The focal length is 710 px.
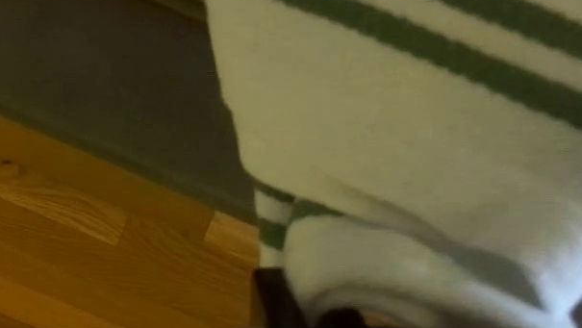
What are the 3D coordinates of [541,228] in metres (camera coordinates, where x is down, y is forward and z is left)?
(0.014, 0.156, -0.051)

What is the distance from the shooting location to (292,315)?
14.3 centimetres

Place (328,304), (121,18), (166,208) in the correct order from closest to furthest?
(328,304) < (121,18) < (166,208)

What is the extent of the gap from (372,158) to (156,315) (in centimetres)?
87.9

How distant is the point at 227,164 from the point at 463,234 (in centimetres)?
13.1

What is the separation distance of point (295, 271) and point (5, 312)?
0.937m

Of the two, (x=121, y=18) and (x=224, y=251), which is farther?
(x=224, y=251)

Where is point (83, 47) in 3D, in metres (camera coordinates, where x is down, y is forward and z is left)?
(-0.043, 0.257, 0.077)

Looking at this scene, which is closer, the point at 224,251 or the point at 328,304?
the point at 328,304

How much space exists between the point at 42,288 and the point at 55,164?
188 millimetres

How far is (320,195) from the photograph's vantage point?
6.56 inches

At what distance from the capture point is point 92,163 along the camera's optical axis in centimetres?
93.6

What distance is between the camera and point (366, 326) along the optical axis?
0.140 m

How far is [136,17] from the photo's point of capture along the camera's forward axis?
0.833 feet

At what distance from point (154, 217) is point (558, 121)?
0.836 meters

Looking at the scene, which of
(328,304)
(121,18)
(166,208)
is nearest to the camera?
(328,304)

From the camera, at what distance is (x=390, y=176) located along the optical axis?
0.163 m

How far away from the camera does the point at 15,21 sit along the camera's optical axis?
0.829 ft

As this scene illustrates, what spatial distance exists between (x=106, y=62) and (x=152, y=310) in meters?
0.782

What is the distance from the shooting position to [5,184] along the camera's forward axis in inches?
36.86

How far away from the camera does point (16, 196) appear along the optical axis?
94.1cm

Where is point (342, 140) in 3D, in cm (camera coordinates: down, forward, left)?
(-0.5, 16.9, -1.1)

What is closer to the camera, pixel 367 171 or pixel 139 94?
pixel 367 171
